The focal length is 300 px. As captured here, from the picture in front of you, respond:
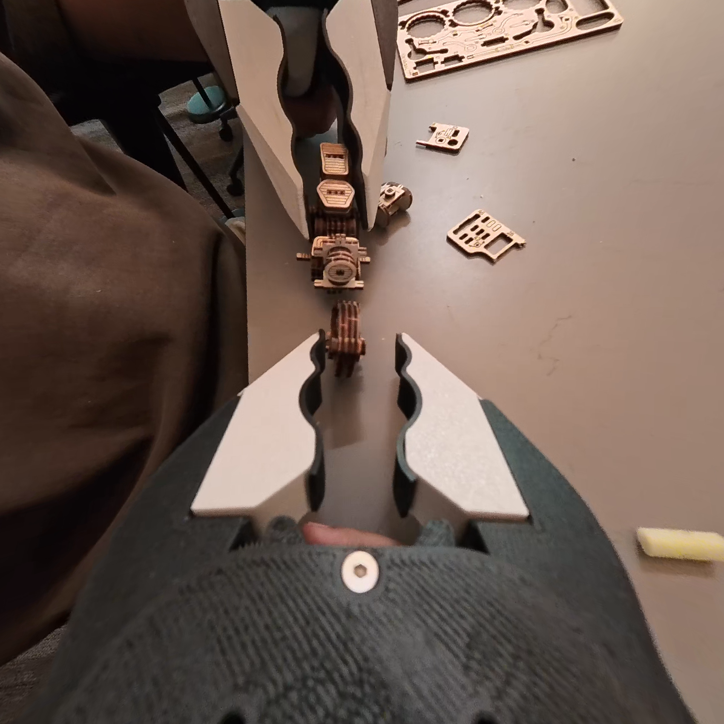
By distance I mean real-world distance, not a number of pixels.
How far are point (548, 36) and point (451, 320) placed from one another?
10.29 inches

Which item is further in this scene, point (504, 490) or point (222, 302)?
point (222, 302)

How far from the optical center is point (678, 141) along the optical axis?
18.9 centimetres

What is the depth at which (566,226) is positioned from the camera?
18.2 centimetres

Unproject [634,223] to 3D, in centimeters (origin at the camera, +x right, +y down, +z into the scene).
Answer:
(15.7, -8.0, 17.5)

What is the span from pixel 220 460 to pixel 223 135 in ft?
6.13

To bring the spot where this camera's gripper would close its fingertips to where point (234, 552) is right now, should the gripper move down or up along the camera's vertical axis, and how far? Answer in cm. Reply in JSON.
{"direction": "down", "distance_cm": 4.8}

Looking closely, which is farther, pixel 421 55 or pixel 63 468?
pixel 421 55

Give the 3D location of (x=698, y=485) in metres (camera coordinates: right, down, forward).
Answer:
(0.141, 0.052, 0.127)

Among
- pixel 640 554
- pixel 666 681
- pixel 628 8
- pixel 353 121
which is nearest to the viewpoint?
pixel 666 681

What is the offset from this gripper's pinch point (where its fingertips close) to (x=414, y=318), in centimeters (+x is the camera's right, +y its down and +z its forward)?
(3.0, -1.1, 2.4)

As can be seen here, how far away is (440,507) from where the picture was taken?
0.220 ft

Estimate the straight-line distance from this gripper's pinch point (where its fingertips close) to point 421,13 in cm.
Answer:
33.2

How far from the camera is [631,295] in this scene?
0.526 feet

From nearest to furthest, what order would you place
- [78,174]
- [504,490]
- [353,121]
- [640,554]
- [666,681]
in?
[666,681]
[504,490]
[640,554]
[353,121]
[78,174]

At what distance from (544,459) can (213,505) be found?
0.08 meters

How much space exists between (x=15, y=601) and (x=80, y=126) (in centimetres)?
215.0

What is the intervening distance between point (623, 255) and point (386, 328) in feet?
0.45

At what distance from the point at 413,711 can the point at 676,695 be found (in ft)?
0.12

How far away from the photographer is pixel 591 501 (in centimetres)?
13.2

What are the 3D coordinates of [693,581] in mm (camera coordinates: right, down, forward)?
(128, 85, 117)

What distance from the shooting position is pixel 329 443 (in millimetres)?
159

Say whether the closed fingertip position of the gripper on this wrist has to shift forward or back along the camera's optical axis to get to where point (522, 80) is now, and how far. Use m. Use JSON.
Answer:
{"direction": "forward", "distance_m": 0.078}

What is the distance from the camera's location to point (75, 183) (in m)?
0.21

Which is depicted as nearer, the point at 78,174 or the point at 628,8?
the point at 78,174

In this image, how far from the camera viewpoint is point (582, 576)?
0.05 metres

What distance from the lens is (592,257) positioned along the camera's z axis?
171 millimetres
